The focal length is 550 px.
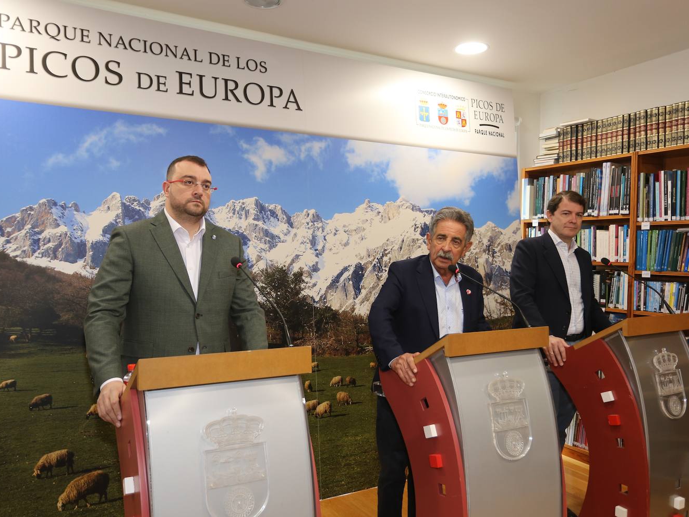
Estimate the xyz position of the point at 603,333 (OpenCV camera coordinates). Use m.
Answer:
(1.20, 0.35, 2.55)

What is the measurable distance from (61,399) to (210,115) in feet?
6.04

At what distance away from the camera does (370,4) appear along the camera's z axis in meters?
3.31

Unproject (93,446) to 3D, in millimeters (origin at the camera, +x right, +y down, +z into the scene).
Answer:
(-1382, 1034, 3046)

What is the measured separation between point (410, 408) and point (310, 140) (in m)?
2.19

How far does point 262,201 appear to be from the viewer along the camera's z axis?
11.8 feet

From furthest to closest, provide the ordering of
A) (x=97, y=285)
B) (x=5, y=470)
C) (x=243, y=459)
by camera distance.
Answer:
(x=5, y=470) → (x=97, y=285) → (x=243, y=459)

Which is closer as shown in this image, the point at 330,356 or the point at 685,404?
the point at 685,404

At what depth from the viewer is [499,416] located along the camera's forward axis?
199cm

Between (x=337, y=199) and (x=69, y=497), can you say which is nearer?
(x=69, y=497)

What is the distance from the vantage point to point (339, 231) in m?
3.92

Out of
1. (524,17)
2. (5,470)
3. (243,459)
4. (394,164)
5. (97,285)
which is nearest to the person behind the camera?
(243,459)

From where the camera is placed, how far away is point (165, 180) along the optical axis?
130 inches

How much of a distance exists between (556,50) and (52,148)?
137 inches

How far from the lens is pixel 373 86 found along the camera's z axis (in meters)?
4.06

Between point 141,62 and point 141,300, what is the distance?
1604 millimetres

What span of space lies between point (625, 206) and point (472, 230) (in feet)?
6.98

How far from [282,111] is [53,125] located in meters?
1.36

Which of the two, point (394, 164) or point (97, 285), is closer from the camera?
point (97, 285)

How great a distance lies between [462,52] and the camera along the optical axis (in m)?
4.14

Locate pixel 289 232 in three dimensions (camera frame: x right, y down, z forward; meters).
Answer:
(-0.37, -0.17, 3.70)

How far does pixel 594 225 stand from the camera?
460 centimetres

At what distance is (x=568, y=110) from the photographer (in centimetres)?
503
